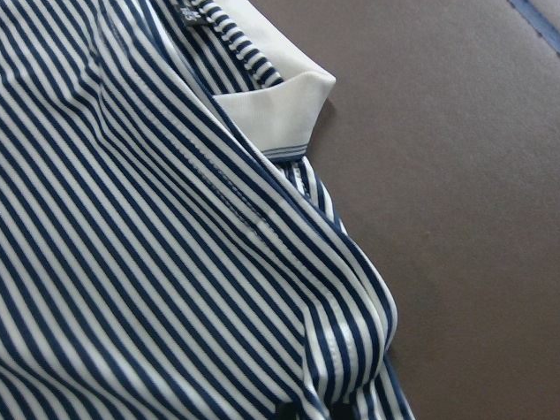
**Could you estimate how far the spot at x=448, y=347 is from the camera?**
approximately 16.6 cm

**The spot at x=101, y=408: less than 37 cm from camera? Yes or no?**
yes

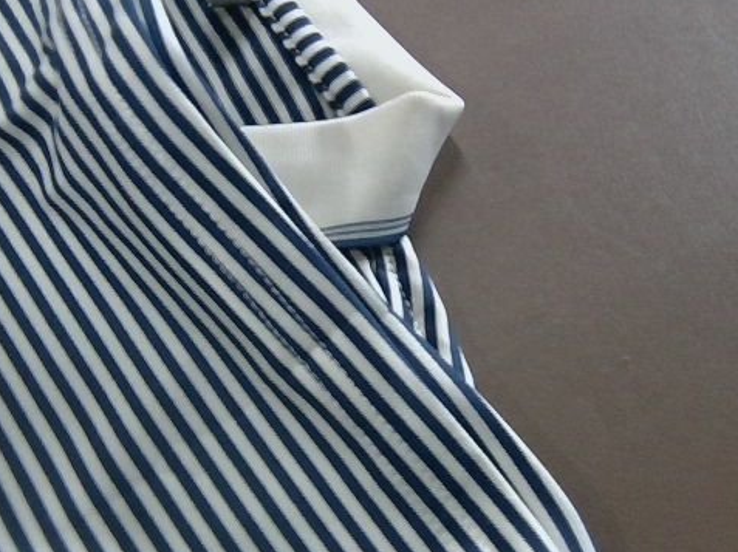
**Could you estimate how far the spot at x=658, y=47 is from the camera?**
approximately 22.3 cm

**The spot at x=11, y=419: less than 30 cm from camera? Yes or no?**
yes

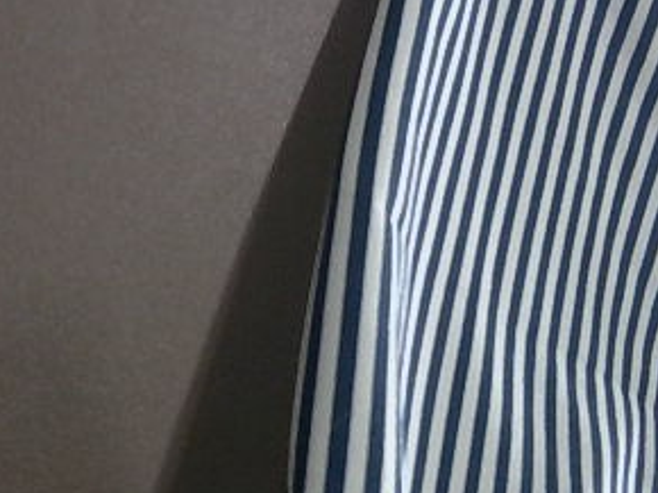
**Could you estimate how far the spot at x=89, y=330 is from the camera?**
approximately 16.9 cm

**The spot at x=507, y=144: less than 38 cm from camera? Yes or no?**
yes

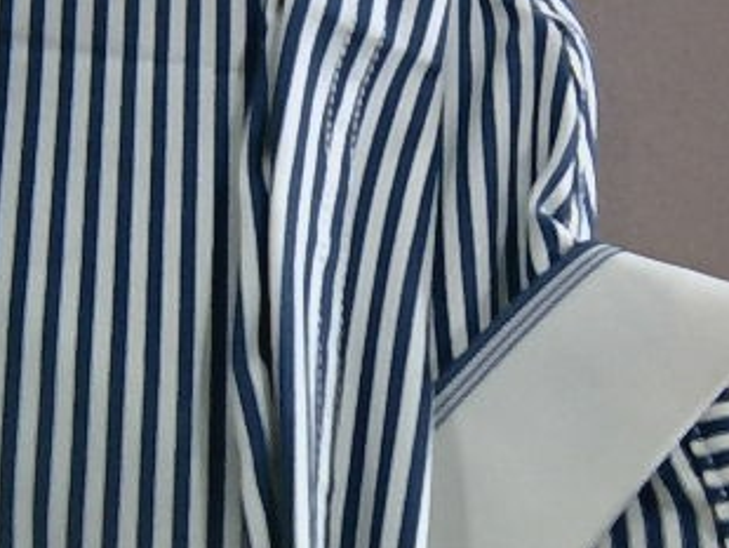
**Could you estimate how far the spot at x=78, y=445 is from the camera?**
approximately 19.0 cm

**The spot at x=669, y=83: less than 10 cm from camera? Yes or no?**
no

